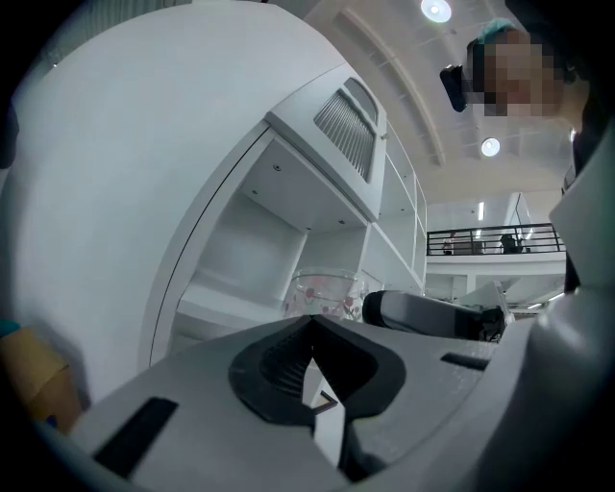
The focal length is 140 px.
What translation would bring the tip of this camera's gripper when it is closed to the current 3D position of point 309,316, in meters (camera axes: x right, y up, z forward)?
(-0.008, -0.002, -0.006)

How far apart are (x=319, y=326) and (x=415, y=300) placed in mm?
69

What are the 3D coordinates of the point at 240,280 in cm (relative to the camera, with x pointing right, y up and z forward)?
(-19.1, -9.8, 37.4)

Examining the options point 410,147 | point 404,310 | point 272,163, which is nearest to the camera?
point 404,310

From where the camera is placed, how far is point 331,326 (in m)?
0.09

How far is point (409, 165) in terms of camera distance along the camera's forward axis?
2.340 ft

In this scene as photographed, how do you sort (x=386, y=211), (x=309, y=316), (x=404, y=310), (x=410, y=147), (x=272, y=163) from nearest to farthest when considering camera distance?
(x=404, y=310) → (x=309, y=316) → (x=272, y=163) → (x=386, y=211) → (x=410, y=147)

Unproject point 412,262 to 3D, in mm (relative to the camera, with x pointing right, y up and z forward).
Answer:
(454, -80, 560)

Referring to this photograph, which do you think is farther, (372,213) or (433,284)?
(433,284)

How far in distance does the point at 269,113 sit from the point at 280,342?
0.26 metres

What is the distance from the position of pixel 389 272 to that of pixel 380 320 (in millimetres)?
627

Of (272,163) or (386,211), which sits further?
(386,211)

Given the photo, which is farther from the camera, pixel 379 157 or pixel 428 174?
pixel 428 174

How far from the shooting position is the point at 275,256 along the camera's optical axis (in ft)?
1.45

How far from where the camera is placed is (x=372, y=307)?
0.290 feet

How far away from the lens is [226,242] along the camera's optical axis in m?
0.35

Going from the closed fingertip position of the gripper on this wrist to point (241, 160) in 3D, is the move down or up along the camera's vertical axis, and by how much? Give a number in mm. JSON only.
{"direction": "up", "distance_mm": 157}

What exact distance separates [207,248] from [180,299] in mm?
250

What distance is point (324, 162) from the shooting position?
223 mm

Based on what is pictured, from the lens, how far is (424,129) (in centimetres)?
263.3

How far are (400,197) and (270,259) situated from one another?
628 mm

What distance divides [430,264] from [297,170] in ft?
15.73

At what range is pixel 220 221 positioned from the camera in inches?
13.49

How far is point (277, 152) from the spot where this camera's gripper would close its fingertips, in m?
0.23

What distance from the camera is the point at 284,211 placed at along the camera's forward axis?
39.1cm

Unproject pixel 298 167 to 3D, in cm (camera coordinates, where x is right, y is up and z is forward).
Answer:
(-1.9, 12.8, 22.4)

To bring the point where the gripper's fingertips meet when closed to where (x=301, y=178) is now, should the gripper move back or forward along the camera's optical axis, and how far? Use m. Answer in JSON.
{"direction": "forward", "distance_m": 0.137}
